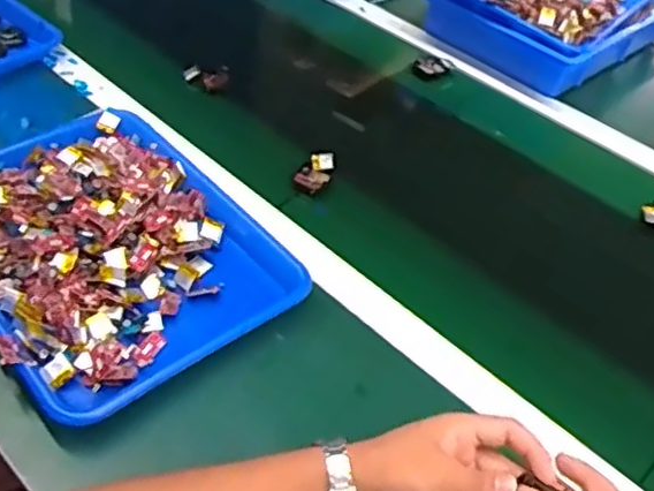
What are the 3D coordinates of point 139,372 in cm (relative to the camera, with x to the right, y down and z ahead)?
(-14.7, 10.0, 55.9)

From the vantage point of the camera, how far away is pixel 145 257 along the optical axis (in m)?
0.628

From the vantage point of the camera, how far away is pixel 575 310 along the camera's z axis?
4.190 feet

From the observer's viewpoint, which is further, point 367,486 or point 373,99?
point 373,99

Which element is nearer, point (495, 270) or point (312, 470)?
point (312, 470)

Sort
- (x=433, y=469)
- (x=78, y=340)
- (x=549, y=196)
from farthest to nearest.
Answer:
(x=549, y=196) > (x=78, y=340) > (x=433, y=469)

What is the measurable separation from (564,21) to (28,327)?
729 mm

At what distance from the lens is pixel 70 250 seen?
0.599 meters

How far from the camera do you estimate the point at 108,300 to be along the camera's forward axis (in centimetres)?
59.5

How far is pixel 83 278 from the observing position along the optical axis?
1.949 ft

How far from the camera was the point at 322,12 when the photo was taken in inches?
44.76

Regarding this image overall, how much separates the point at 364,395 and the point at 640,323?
0.820 metres

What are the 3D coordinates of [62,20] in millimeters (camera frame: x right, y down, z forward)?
(-636, -542, 1706)

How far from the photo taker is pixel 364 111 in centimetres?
140.6

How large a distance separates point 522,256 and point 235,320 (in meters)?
0.829

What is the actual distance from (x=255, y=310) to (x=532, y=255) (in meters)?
0.818

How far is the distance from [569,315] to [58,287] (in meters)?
0.955

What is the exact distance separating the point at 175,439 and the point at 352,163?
3.120 ft

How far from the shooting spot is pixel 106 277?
1.981 feet

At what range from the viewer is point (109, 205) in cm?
65.8

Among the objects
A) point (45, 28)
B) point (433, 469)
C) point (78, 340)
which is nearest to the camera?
point (433, 469)

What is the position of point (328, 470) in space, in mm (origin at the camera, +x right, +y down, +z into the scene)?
(1, 147, 471)
